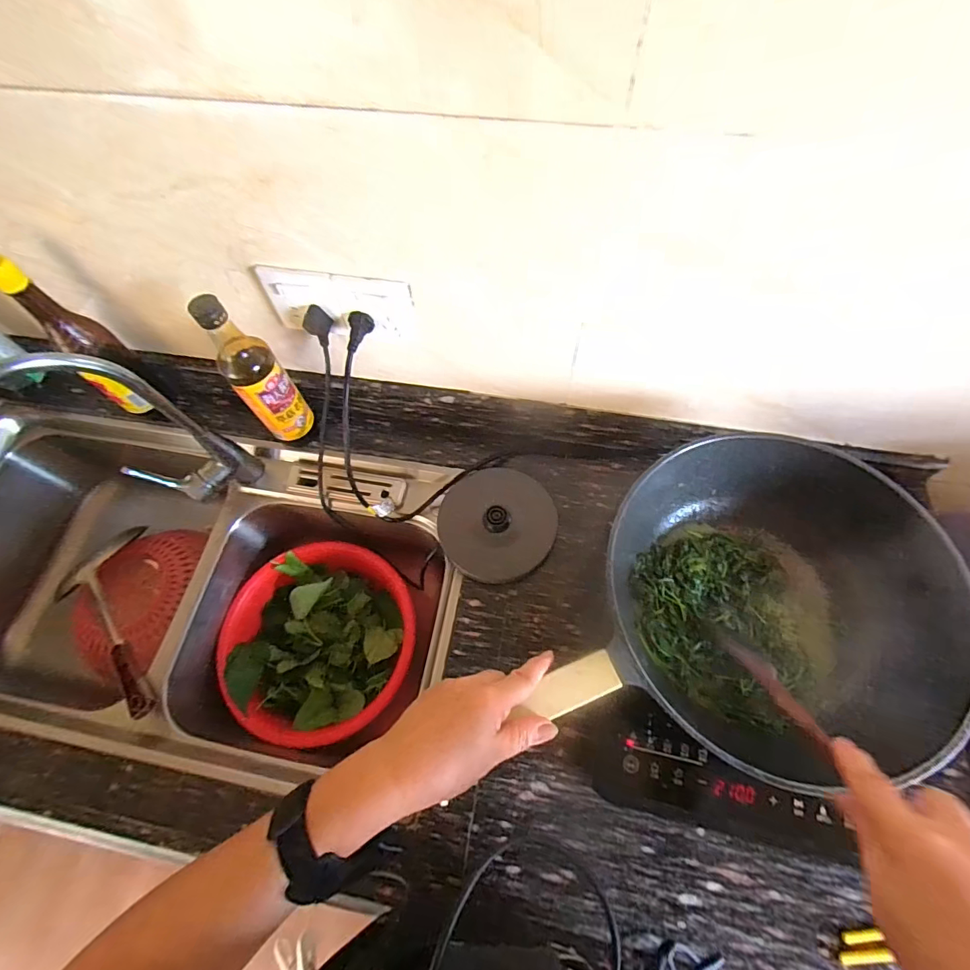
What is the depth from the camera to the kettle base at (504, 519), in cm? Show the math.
Edges: (436, 526), (558, 526)
True size parallel to the image plane: about 16.0 cm
Apparent size = 558 - 436 = 122 px
Focal length: about 470 px
Depth = focal length * true size / apparent size = 470 * 16.0 / 122 = 61.6 cm
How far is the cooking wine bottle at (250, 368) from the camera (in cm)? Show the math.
Edges: (200, 294), (300, 440)
True size parallel to the image plane: about 22.3 cm
Apparent size = sqrt((300 - 200)^2 + (440 - 294)^2) = 177 px
Depth = focal length * true size / apparent size = 470 * 22.3 / 177 = 59.2 cm
